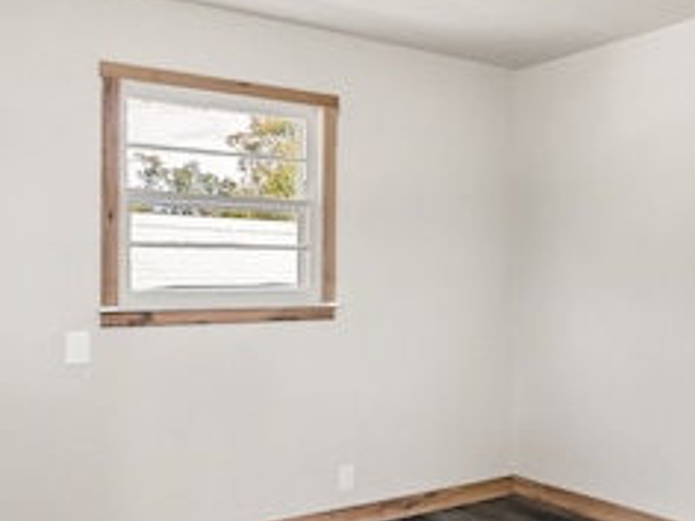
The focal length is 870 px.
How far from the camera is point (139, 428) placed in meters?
4.14

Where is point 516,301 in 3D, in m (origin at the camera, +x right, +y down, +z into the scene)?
(1.05, 0.26, 5.27)

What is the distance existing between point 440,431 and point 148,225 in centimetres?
198

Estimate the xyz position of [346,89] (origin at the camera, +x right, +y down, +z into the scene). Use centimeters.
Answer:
(2, -90, 473)

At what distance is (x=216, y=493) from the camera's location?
4.31 metres

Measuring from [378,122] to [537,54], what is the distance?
1014 millimetres

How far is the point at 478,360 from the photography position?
5.16m

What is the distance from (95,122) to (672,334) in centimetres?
285

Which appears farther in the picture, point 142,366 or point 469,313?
point 469,313

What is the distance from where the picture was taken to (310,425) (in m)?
4.59

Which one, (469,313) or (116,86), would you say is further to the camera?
(469,313)

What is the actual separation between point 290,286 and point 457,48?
1.63 m

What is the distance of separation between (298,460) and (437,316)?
1.13 meters

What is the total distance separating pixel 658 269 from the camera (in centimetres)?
427

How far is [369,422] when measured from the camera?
4.77m

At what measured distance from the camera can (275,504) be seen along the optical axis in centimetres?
447

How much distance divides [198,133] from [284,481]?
1.75 metres

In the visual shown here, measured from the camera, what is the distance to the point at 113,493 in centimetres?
408

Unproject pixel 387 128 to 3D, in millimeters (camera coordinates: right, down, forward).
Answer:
(243, -724, 4867)

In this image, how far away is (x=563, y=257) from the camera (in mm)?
4905

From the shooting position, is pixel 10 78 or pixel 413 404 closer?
pixel 10 78
